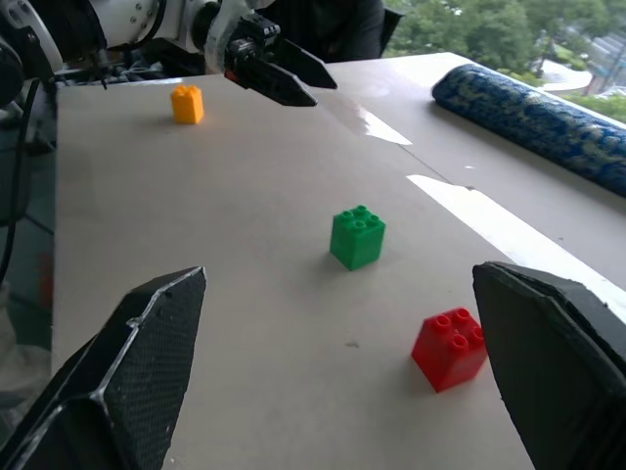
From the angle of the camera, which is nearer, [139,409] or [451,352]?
[139,409]

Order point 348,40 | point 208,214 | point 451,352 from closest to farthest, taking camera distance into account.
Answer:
point 451,352 → point 208,214 → point 348,40

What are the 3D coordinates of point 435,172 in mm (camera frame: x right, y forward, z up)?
(139, 423, 71)

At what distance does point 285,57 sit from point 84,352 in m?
0.362

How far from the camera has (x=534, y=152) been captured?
0.470 m

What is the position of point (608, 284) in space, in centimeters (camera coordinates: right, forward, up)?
(23.5, 29.8, -3.6)

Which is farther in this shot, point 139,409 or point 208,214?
point 208,214

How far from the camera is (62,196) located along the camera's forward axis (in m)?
0.360

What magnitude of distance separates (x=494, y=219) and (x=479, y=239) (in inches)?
1.52

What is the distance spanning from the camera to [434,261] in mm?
310

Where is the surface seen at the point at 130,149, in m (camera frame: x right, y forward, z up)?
(-0.204, 0.434, 0.101)

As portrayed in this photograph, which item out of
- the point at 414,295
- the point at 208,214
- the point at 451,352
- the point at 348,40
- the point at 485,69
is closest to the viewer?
the point at 451,352

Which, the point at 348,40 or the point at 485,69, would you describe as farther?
the point at 348,40

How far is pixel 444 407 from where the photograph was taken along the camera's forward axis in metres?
0.217

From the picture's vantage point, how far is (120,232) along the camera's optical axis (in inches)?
12.74

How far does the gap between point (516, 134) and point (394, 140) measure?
0.499 ft

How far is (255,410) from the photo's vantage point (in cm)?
21.2

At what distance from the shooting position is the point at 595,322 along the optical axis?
2.53 inches

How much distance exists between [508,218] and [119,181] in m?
0.381

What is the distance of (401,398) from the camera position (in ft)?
0.726

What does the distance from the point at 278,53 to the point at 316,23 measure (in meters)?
0.615

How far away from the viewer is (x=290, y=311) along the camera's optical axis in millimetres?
267

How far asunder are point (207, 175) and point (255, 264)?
5.54 inches
